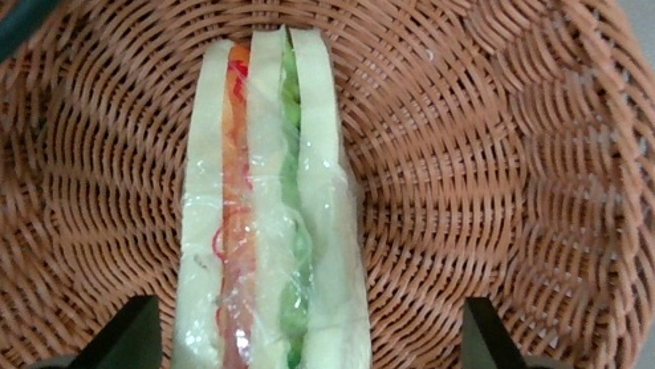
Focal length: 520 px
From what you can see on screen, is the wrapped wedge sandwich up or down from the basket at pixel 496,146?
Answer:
Down.
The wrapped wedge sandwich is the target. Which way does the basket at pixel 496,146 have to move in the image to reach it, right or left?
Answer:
Left.
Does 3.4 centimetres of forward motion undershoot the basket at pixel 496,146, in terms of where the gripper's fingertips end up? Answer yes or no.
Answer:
Yes.
